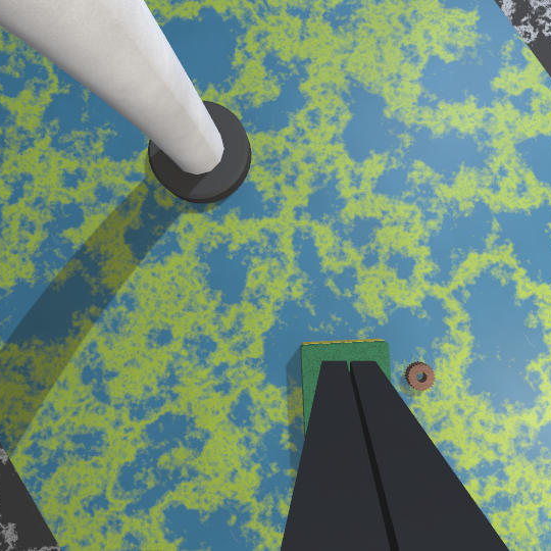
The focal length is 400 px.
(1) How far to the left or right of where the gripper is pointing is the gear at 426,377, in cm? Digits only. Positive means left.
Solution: -9.0
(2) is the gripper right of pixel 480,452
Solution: nope
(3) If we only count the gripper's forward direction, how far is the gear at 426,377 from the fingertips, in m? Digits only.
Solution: 0.225
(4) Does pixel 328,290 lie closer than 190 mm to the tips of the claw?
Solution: nope
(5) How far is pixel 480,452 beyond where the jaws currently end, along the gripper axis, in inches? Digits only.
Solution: 8.5
